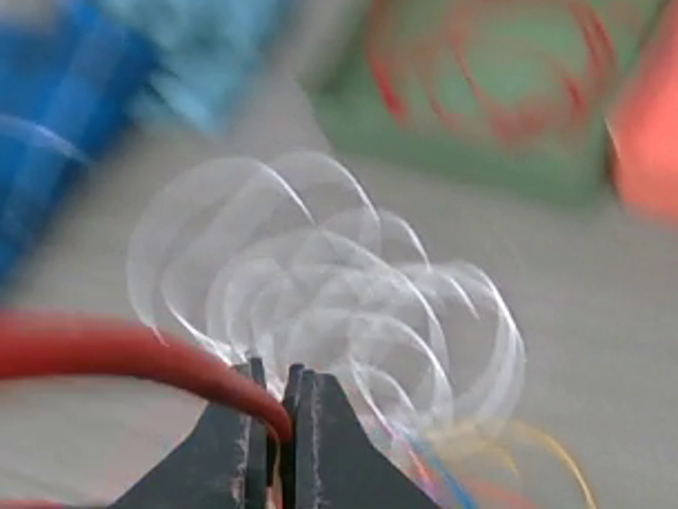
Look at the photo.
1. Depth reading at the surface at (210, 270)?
Roughly 0.552 m.
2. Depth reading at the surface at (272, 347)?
Roughly 0.513 m.
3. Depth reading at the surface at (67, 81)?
Roughly 0.577 m.
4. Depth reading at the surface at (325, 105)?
Roughly 0.519 m.
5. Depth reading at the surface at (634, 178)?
Roughly 0.463 m.
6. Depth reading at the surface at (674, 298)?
Roughly 0.461 m.
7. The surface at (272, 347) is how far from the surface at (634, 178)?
approx 0.222 m
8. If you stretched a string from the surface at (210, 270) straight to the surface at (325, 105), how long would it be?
My estimate is 0.127 m.
